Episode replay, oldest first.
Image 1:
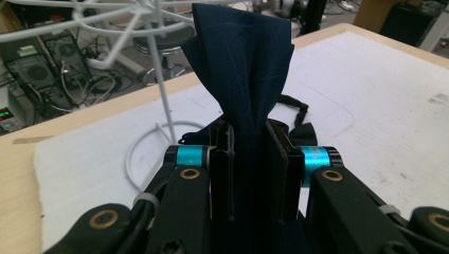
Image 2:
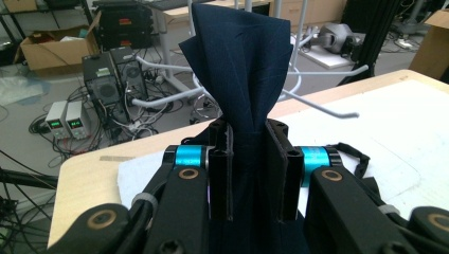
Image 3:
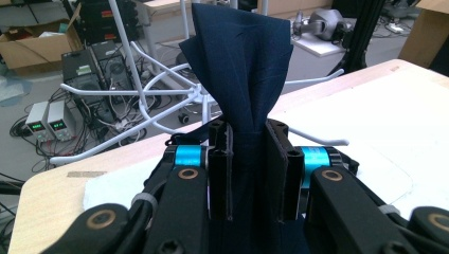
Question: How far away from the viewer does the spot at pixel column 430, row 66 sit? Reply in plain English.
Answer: The spot at pixel column 430, row 66 lies at roughly 186.7 cm from the camera.

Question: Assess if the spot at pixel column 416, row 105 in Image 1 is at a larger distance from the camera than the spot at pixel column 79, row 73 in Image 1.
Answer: No

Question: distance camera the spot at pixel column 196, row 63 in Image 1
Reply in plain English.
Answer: The photo places the spot at pixel column 196, row 63 in Image 1 at a depth of 8.0 cm.

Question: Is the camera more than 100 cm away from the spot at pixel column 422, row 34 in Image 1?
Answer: Yes

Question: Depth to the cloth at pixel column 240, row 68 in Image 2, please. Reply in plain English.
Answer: Judging by eye, the cloth at pixel column 240, row 68 in Image 2 is 7.9 cm from the camera.

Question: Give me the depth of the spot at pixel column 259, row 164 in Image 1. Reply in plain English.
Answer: The z-distance from the camera to the spot at pixel column 259, row 164 in Image 1 is 8.8 cm.

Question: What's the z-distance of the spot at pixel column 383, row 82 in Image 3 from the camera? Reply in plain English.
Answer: Relative to the camera, the spot at pixel column 383, row 82 in Image 3 sits at a depth of 57.2 cm.

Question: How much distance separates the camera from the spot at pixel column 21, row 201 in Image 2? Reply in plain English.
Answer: The z-distance from the camera to the spot at pixel column 21, row 201 in Image 2 is 109.6 cm.

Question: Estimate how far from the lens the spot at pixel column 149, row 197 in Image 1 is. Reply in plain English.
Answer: Seen from the camera, the spot at pixel column 149, row 197 in Image 1 lies at a depth of 6.5 cm.

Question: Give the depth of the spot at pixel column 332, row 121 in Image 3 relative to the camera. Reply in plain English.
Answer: The depth of the spot at pixel column 332, row 121 in Image 3 is 46.3 cm.

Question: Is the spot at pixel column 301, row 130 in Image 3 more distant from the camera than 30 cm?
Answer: Yes

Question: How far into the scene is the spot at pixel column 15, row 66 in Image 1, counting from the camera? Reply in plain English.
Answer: In camera coordinates, the spot at pixel column 15, row 66 in Image 1 has a depth of 109.3 cm.

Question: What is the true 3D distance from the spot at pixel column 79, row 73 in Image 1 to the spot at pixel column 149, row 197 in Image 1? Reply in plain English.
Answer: Going straight from the spot at pixel column 79, row 73 in Image 1 to the spot at pixel column 149, row 197 in Image 1 covers 168.7 cm.

